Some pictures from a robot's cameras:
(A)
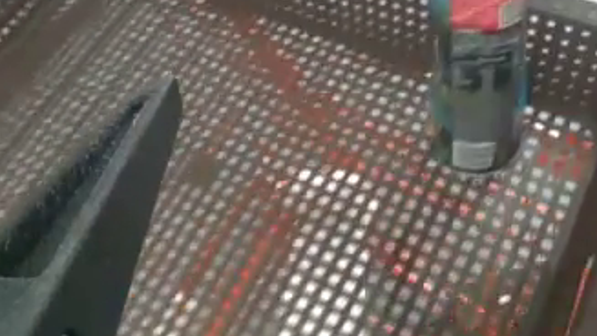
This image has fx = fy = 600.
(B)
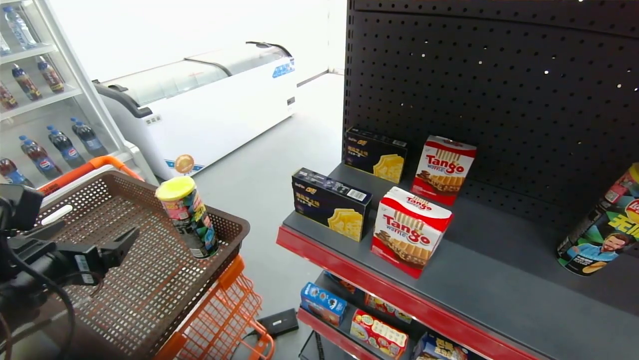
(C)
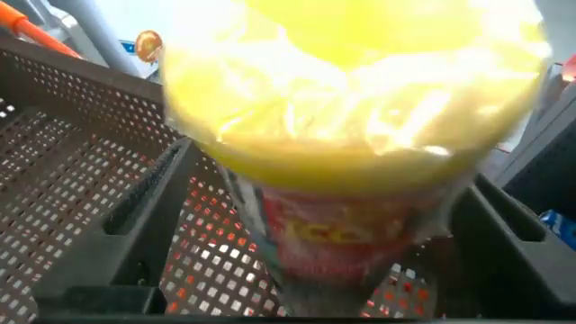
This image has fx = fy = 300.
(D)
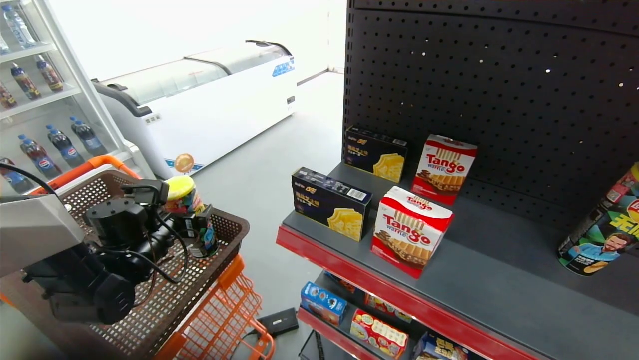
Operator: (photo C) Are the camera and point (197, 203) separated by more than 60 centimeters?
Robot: nope
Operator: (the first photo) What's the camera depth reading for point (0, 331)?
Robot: 7.4 centimeters
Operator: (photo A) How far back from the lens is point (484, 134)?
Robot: 32.7 centimeters
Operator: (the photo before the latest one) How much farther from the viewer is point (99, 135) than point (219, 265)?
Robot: 7.4 centimeters
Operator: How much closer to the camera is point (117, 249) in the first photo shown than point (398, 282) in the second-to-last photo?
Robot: 12.0 centimeters
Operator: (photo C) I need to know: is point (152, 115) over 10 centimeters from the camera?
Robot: yep
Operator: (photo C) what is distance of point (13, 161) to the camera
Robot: 30.2 centimeters
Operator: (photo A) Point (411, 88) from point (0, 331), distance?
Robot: 38.1 centimeters
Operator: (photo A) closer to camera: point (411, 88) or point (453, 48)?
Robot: point (453, 48)
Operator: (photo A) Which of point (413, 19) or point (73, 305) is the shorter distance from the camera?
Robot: point (73, 305)
